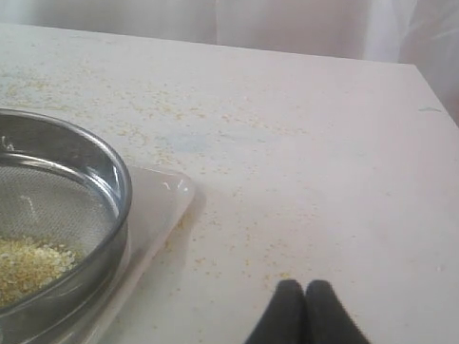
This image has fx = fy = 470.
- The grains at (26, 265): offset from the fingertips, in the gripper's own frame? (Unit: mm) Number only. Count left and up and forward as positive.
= (+178, -81, +177)
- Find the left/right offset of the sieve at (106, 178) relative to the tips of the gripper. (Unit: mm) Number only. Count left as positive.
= +146
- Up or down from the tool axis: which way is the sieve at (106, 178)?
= down
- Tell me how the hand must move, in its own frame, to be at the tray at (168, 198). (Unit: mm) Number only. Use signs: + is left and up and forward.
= (+104, -67, +265)
